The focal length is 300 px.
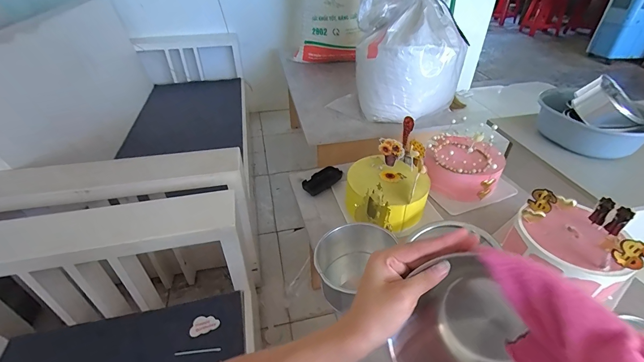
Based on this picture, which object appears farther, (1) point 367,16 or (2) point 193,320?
(1) point 367,16

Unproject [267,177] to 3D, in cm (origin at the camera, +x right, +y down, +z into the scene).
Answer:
(-28.2, -1.7, 157.8)

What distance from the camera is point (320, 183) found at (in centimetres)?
77.3

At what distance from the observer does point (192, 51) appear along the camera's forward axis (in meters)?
1.741

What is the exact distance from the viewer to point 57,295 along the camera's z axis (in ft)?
2.065

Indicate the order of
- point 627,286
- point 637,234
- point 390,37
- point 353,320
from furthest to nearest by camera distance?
point 637,234 > point 390,37 > point 627,286 > point 353,320

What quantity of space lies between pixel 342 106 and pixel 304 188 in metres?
0.497

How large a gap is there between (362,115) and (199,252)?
0.748 meters

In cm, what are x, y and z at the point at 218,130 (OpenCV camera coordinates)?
(-55.3, -27.1, 162.5)

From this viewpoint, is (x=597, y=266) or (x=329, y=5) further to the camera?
(x=329, y=5)

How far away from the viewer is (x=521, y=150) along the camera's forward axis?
1.136 m

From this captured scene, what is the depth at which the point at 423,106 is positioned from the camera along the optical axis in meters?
1.004

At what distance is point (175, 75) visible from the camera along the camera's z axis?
5.695 ft

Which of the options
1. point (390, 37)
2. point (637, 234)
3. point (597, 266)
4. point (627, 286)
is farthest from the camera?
point (637, 234)

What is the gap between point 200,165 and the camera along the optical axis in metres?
0.767

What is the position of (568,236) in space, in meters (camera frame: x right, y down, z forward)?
(0.430, 0.097, 0.531)

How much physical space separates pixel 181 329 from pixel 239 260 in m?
0.198

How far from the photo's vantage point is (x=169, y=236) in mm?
598

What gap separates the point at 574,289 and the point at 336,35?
1440 mm

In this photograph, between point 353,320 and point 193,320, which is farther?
point 193,320

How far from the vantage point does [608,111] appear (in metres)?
0.885

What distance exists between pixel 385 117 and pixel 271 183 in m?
0.723

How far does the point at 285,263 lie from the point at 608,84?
3.948ft
